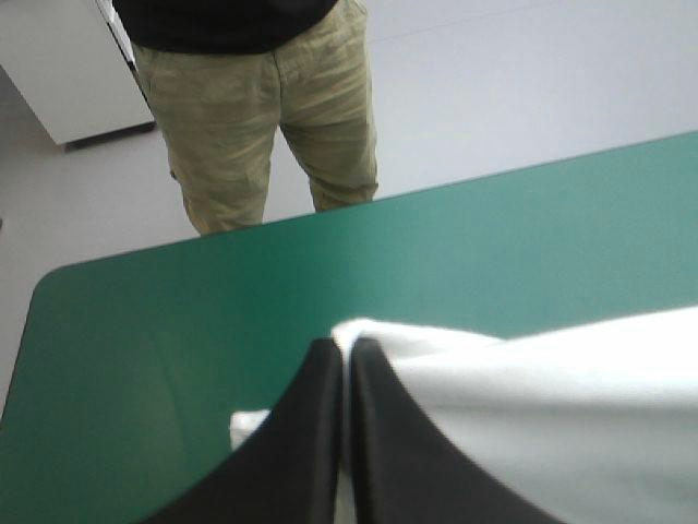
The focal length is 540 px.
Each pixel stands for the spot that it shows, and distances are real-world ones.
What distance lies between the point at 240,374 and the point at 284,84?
47.2 centimetres

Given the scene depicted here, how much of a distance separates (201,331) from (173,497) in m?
0.159

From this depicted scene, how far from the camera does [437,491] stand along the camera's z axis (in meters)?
0.064

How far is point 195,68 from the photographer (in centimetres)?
74.0

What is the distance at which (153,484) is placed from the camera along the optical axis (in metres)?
0.468

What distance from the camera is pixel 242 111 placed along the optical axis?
32.30 inches

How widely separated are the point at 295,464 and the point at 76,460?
512mm

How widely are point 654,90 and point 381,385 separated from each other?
6.722 ft

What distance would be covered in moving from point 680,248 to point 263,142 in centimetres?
61.7

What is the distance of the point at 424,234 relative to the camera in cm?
60.5

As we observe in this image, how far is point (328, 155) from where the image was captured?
1.062m

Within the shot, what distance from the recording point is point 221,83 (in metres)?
0.766

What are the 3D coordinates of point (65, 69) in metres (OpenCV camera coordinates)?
(-0.910, -0.543, 1.782)

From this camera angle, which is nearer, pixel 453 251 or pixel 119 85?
pixel 453 251

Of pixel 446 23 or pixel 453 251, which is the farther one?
pixel 446 23

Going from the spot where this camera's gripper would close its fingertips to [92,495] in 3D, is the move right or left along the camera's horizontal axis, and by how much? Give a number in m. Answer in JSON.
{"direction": "left", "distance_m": 0.219}

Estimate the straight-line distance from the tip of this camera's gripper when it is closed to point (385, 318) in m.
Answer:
0.428

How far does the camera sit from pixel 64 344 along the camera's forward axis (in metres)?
0.576

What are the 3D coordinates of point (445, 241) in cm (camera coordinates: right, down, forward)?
(11.1, 0.7, 59.4)

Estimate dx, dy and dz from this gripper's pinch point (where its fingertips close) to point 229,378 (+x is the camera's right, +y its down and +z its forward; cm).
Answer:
(-11.3, 10.7, 40.3)

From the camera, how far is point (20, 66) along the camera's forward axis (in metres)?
1.740

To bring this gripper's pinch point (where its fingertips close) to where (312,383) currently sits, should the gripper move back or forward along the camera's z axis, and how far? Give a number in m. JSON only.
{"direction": "back", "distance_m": 0.026}

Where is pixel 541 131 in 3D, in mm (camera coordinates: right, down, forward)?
(633, -334, 1746)

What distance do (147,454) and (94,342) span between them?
14.8 cm

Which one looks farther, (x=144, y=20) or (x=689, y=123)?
(x=689, y=123)
